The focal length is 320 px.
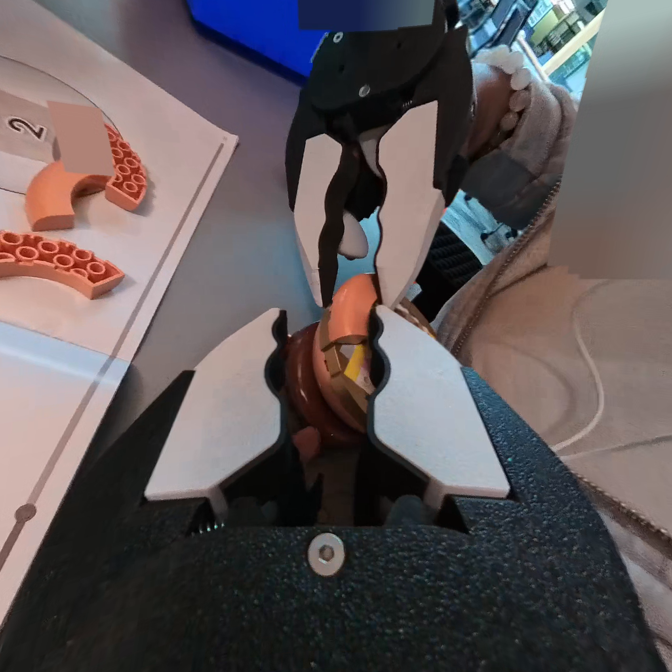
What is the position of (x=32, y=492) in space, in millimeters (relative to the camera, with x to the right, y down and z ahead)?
(-97, 50, 99)

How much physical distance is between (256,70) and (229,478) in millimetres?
380

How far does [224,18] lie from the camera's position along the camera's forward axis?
0.268m

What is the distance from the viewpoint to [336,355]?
13.8cm

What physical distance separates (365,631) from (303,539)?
14mm

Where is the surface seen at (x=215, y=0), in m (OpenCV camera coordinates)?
(-0.099, -0.273, 0.254)

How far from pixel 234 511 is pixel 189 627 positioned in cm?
1.7

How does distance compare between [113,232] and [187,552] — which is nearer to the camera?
[187,552]

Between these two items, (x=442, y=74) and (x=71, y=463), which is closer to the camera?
(x=71, y=463)

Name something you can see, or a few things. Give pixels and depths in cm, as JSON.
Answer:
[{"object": "round tan-and-brown Lego assembly", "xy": [341, 364], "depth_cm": 13.7}, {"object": "open instruction booklet", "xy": [160, 183], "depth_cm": 18.9}, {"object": "grey table", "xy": [242, 240], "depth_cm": 21.1}]

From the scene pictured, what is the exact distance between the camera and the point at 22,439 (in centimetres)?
10.2

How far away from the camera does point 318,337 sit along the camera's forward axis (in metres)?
0.153

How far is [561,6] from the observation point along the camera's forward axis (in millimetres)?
4511

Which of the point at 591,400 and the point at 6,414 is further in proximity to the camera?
the point at 591,400

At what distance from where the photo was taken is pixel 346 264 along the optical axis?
264mm

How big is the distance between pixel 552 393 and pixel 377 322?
0.478 ft

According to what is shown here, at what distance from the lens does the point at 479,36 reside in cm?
348.5

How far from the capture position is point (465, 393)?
0.279 feet
